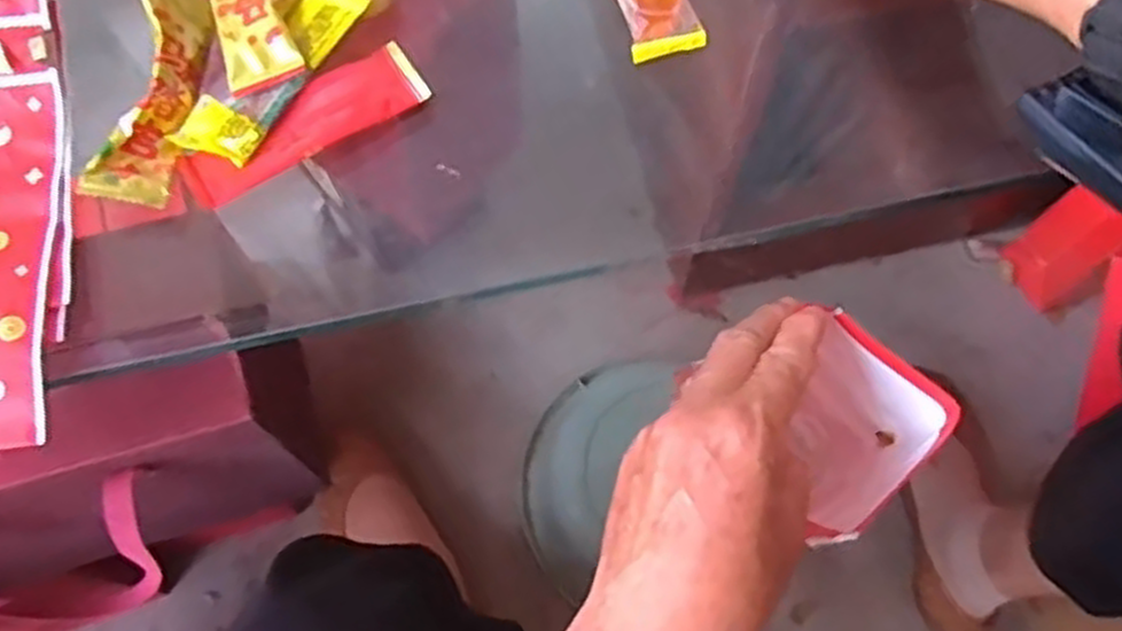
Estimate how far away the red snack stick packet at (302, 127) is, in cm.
38.0
